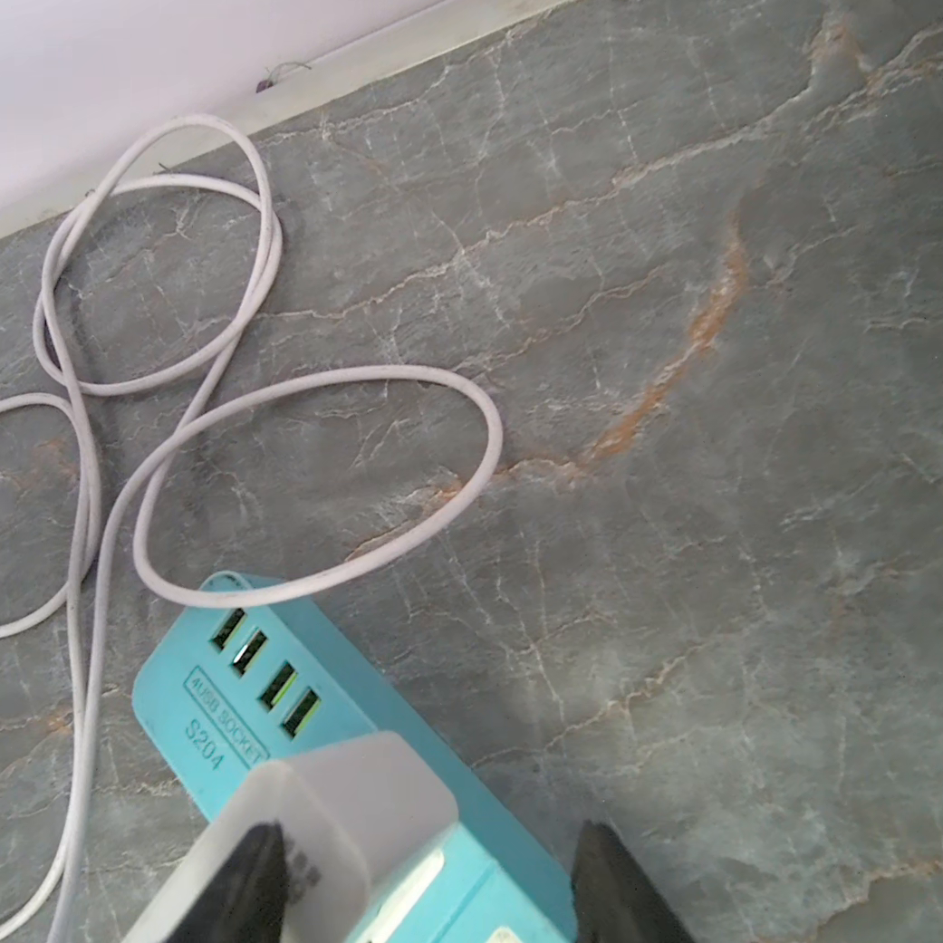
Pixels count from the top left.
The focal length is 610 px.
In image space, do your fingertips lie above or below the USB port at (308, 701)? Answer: Below
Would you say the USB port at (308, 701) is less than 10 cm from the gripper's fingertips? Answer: Yes
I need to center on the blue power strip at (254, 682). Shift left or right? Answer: Left
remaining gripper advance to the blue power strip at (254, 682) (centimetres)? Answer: 5.6 cm
